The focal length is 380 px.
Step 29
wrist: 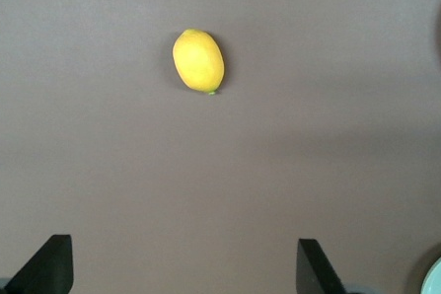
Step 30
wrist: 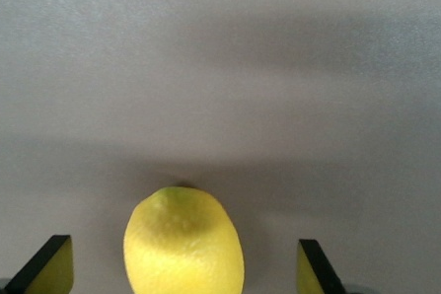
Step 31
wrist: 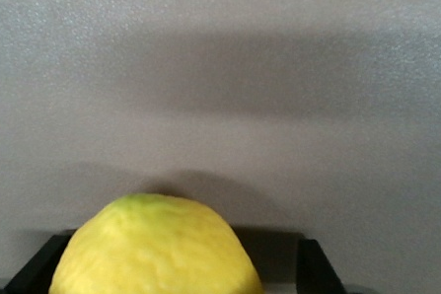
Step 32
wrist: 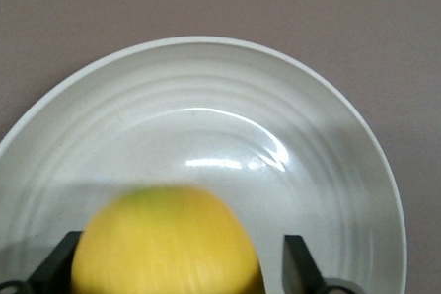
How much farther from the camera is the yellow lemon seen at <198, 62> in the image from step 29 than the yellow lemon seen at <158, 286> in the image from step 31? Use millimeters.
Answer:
389 mm.
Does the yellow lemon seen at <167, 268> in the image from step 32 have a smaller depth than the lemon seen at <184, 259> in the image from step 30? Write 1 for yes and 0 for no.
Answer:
1
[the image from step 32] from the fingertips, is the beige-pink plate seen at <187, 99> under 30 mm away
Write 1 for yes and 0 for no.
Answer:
0
